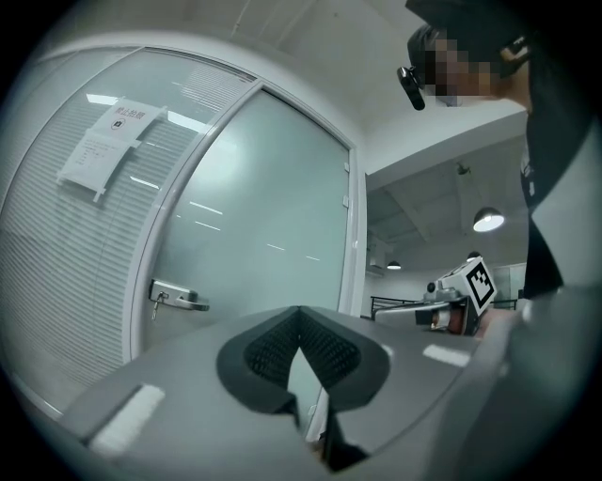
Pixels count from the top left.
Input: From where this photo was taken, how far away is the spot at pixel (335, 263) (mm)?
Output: 771
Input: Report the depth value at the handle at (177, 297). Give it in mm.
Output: 357
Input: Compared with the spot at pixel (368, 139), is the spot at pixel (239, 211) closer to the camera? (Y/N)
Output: Y
